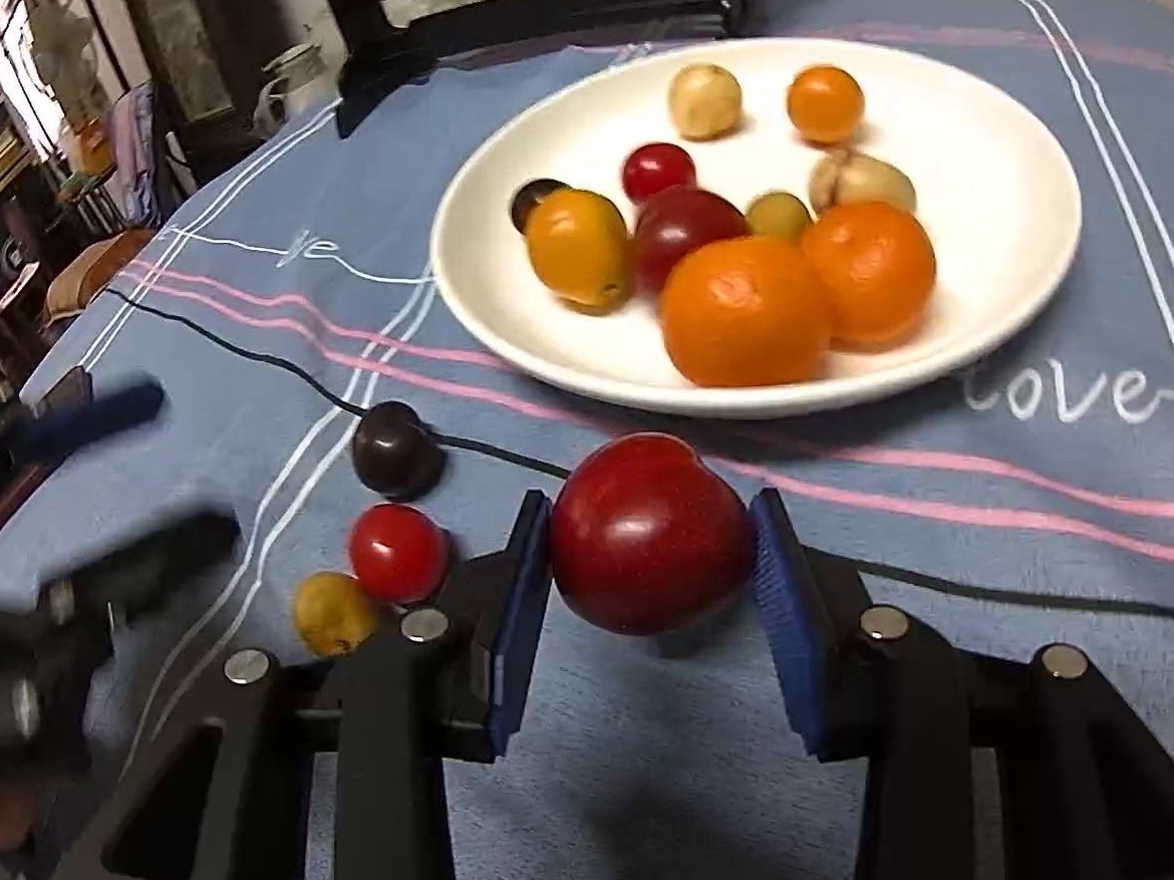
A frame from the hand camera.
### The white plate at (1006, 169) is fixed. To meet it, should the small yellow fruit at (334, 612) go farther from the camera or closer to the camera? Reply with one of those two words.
farther

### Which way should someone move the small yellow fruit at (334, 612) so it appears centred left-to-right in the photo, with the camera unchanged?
right

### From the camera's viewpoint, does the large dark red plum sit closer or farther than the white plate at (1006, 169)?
closer

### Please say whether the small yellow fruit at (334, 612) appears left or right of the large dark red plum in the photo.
left

